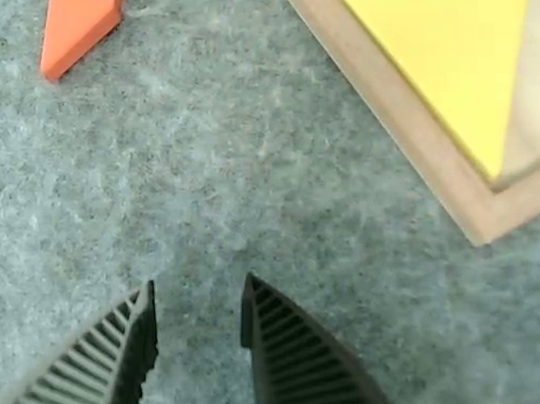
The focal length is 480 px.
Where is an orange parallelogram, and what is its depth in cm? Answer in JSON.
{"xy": [82, 14], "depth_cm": 16.8}
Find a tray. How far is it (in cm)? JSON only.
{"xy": [397, 121], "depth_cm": 14.3}
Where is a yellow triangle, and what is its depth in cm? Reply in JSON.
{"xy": [444, 46], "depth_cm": 14.5}
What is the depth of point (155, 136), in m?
0.162
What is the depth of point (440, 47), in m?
0.146
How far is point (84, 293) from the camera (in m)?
0.155
